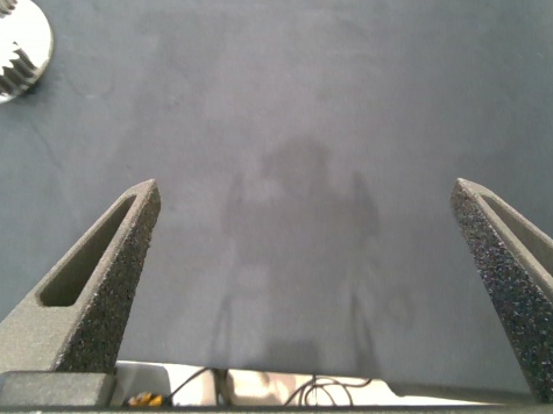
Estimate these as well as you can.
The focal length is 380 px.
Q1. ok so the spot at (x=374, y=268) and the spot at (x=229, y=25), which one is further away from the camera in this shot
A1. the spot at (x=229, y=25)

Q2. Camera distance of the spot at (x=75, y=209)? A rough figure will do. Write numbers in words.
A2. thirty-three centimetres

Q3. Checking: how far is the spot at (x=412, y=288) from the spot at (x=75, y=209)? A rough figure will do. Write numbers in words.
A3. twenty-nine centimetres

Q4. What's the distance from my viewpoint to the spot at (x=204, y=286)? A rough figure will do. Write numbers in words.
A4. thirty-one centimetres

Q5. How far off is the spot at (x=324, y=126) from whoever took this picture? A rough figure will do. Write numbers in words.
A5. thirty-five centimetres

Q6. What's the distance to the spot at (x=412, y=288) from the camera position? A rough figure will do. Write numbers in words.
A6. thirty-one centimetres

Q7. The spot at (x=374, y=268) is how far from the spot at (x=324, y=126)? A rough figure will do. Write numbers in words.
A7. fourteen centimetres

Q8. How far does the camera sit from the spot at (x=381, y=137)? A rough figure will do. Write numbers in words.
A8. thirty-five centimetres

